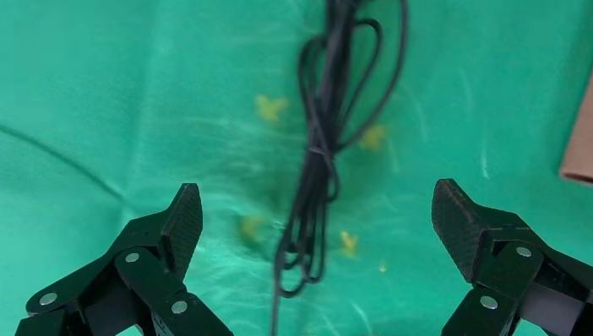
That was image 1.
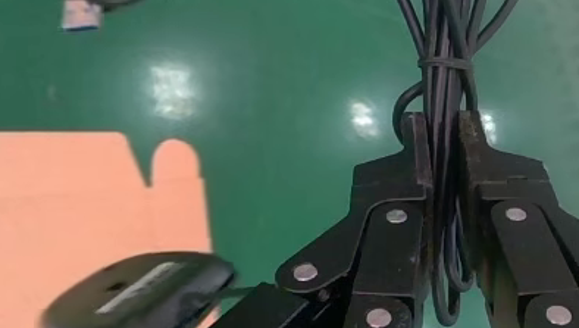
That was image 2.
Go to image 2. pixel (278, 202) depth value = 693 mm
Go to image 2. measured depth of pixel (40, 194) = 491 mm
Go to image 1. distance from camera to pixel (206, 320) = 76 mm
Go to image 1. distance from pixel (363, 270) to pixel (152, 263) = 140 mm
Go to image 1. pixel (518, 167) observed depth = 218 mm
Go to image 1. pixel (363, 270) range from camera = 208 mm
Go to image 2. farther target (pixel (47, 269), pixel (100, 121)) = pixel (100, 121)
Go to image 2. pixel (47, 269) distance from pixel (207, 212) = 177 mm
